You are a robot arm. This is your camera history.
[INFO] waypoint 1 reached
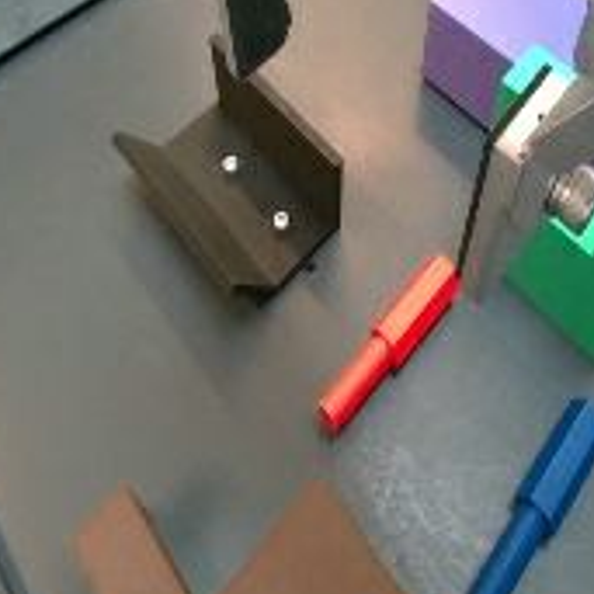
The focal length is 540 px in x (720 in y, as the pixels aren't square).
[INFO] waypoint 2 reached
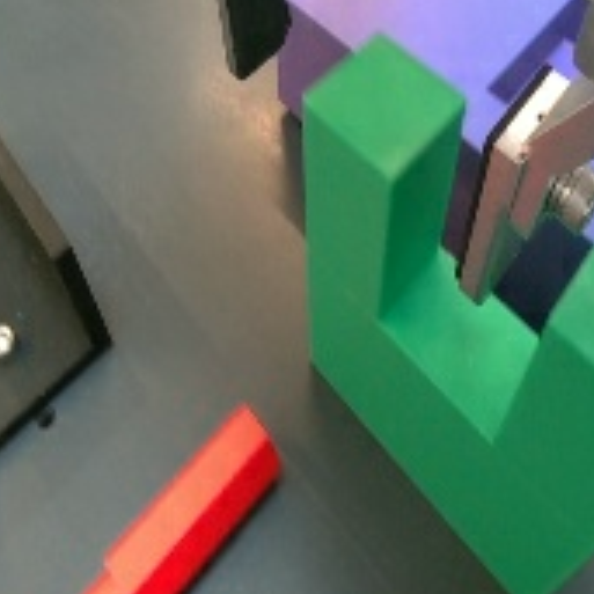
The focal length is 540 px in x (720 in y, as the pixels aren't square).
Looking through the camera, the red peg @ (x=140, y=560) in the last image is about 16.6 centimeters away.
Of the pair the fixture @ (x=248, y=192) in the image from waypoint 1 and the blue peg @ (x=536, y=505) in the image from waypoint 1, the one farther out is the fixture.
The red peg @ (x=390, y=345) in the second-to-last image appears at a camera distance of 29.4 centimeters.
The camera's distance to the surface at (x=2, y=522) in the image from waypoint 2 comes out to 19.3 centimeters.
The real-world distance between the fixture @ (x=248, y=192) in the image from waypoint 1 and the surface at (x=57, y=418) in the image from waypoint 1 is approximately 15.0 centimeters.
